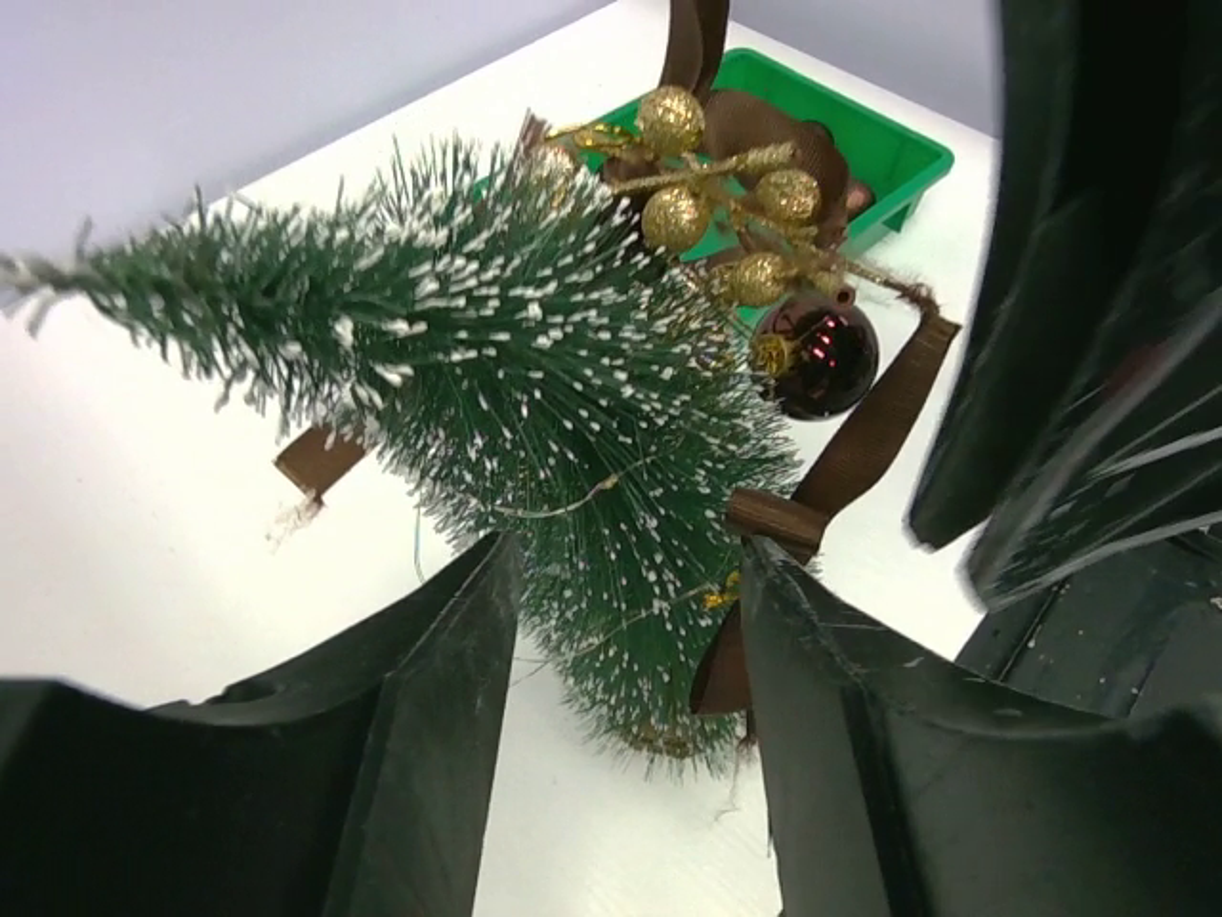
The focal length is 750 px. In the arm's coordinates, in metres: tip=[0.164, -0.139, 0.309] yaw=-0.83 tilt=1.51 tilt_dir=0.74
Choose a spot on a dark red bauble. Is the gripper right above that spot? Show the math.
Dark red bauble: at (829, 377)
Spot straight below the gripper: (630, 836)
Gap right in the picture ≈ 0.056 m
Gap up in the picture ≈ 0.068 m
Picture right, in the arm's axes = (cos(yaw), sin(yaw)) = (cos(-0.83), sin(-0.83)) = (0.675, -0.738)
Picture up, in the arm's axes = (-sin(yaw), cos(yaw)) = (0.738, 0.675)
Move = gap right · picture right + gap up · picture up = 0.056 · (0.675, -0.738) + 0.068 · (0.738, 0.675) = (0.088, 0.005) m
Target = tip + move = (0.164, -0.139) + (0.088, 0.005) = (0.252, -0.134) m
Distance to move = √(0.088² + 0.005²) = 0.088 m
Lined up (within 0.02 m)? 0.088 ≥ 0.02, so no
